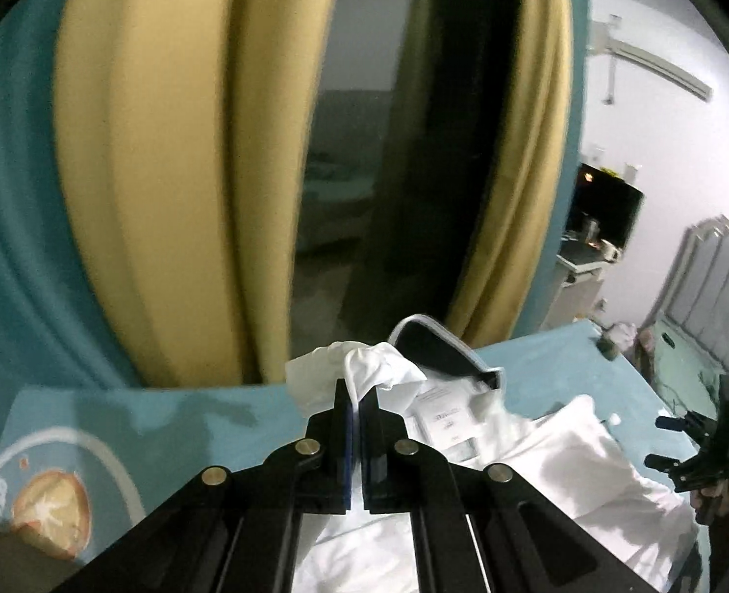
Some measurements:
Looking from the camera, how much further away is the spot at (570, 247) than the spot at (263, 479)? Use cm. Return JSON.
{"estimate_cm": 107.6}
how far between the black screen located at (603, 207) and the spot at (263, 479)
Use cm. Return JSON.
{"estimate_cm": 190.1}
Is the distance from the camera to the spot at (403, 174) smaller than the distance from the camera to the black screen located at (603, 207)? Return JSON.
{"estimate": true}
Would you say the spot at (535, 112) or the spot at (389, 179) is farther from the camera? Return JSON.
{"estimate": "spot at (389, 179)"}
how far away is the spot at (583, 283) from the camera in this shot
Use cm. Return JSON.
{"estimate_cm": 128.6}
